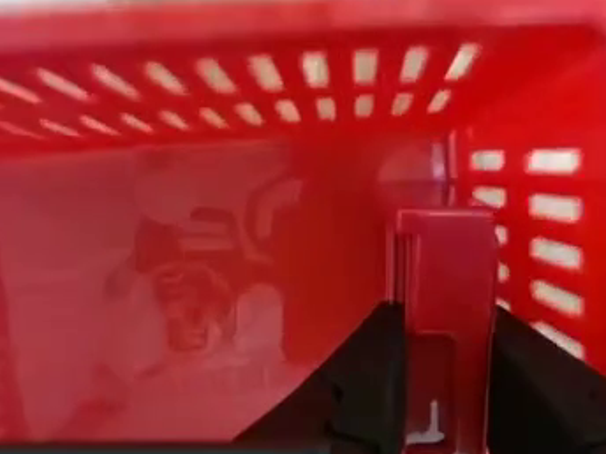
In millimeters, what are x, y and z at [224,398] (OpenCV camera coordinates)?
(-17, 38, 132)

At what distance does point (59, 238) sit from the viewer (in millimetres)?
131

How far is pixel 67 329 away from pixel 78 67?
0.072m

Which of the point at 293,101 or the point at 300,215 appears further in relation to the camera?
the point at 300,215

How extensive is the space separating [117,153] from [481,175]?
7.6 centimetres

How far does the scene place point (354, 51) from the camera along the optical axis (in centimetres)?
7.7

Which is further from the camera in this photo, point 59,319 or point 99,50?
point 59,319

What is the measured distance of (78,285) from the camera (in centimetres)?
13.2

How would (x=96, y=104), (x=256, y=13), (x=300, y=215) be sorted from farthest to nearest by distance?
(x=300, y=215) → (x=96, y=104) → (x=256, y=13)

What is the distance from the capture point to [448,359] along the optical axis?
0.088 metres

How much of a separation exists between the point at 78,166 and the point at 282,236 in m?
0.045

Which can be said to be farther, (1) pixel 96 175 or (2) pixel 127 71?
(1) pixel 96 175

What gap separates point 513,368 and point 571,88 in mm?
43

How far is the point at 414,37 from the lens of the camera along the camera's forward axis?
71 mm

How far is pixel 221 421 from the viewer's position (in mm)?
133

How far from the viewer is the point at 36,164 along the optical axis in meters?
0.128

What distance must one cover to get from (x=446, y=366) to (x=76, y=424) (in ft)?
0.295

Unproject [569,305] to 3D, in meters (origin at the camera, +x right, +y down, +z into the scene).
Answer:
(0.046, 0.014, 0.093)

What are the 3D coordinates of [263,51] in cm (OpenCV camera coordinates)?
(-0.5, -2.3, 7.6)

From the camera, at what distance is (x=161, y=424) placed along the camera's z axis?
13.4 cm

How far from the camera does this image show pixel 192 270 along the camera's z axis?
0.128 m

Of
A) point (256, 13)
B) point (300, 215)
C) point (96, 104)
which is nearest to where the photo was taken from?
point (256, 13)

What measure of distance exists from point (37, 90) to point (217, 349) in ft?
0.213
